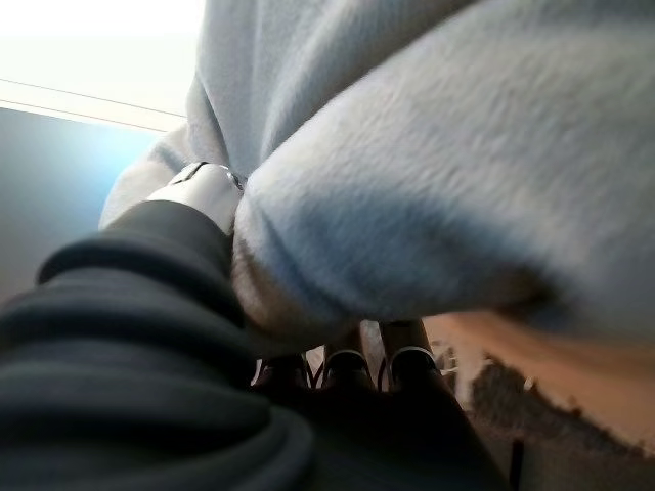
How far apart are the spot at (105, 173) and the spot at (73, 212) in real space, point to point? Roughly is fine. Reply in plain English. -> My estimate is 9 cm.
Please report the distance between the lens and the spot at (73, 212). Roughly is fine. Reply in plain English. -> 57 cm or so.
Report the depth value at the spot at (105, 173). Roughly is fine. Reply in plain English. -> Estimated at 59 cm.
